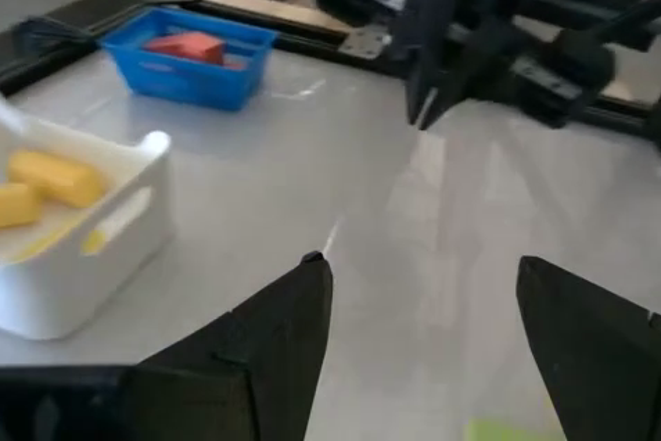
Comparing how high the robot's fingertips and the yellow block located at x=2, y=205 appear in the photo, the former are lower.
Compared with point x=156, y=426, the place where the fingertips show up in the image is higher.
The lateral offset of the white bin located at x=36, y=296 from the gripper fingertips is 21 cm to the left.
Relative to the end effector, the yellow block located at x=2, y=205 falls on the left.
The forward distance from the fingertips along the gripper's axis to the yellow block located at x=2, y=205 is 20 cm.
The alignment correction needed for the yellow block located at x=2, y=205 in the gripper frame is 29 cm to the left and 6 cm down.
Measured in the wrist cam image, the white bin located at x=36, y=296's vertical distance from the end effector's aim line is 8 cm down.
